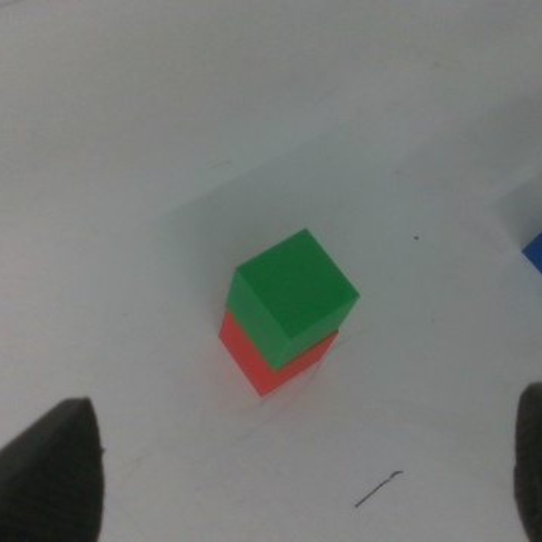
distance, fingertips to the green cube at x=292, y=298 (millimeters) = 233
